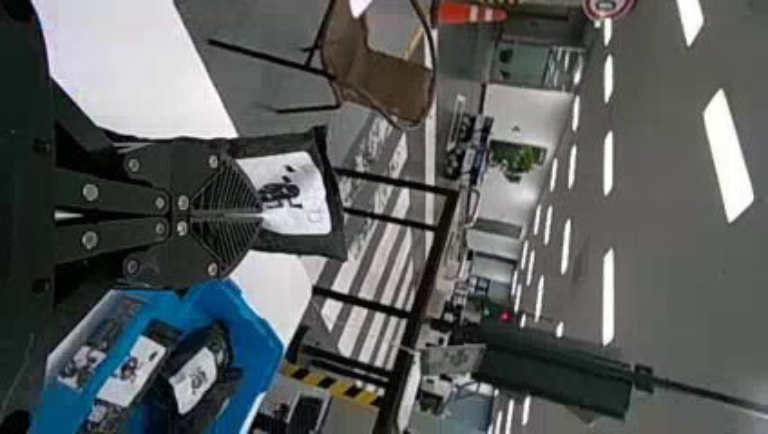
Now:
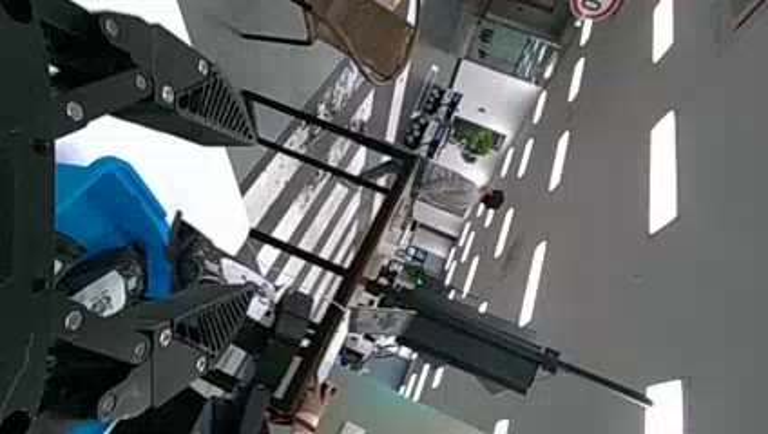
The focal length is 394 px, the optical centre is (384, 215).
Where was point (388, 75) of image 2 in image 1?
[416, 118]
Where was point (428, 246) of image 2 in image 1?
[489, 274]
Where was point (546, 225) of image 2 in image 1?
[609, 231]
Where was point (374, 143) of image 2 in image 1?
[414, 185]
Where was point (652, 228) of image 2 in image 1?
[730, 216]
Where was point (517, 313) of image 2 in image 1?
[598, 331]
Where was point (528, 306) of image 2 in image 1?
[608, 322]
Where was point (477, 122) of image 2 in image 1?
[514, 140]
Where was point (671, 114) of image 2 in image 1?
[721, 94]
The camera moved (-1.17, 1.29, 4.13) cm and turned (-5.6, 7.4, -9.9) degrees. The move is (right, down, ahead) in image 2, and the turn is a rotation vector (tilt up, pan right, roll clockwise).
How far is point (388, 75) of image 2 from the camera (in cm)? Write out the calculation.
In image 1: (416, 118)
Lens distortion: small
With the camera's turn undone = (416, 118) rotated by (5.6, -7.4, 9.9) degrees = (385, 80)
Disparity in y = 80 − 75 = 5 px, too small to triangulate
Estimated depth ≈ 171.0 cm
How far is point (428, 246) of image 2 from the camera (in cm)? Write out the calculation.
In image 1: (489, 274)
Lens distortion: small
With the camera's turn undone = (489, 274) rotated by (5.6, -7.4, 9.9) degrees = (427, 246)
Disparity in x = 427 − 428 = -1 px, too small to triangulate
Estimated depth ≈ 986.4 cm
